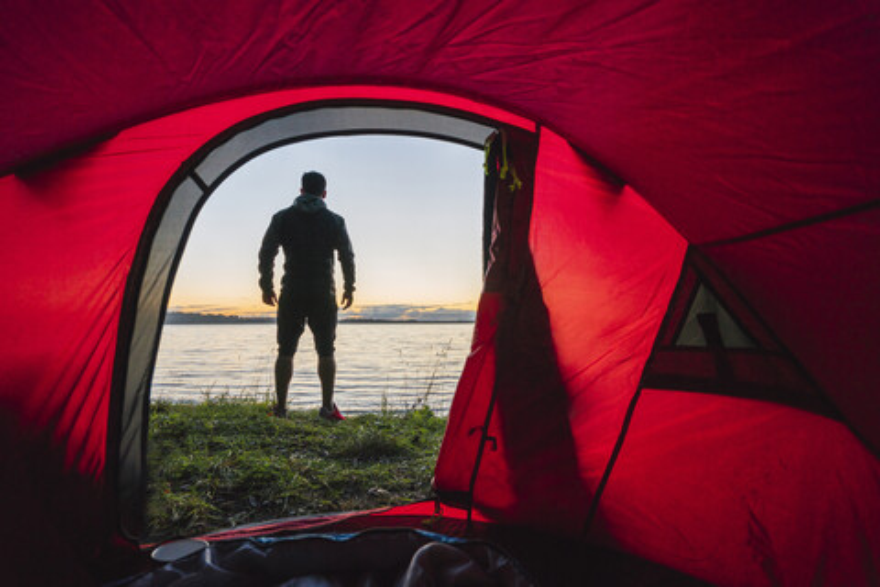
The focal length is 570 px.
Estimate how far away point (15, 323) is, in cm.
183.3
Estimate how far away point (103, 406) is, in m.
2.203
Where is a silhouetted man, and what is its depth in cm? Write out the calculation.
Location: (307, 285)
Edge pixels: (310, 171), (319, 413)
Apparent size = √((319 − 310)² + (413 − 171)²) = 242 px
True size ≈ 175.0 cm
Distance from the camera = focal length × true size ÷ apparent size = 570 × 175.0 ÷ 242 = 412.2 cm
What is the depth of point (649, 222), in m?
2.104
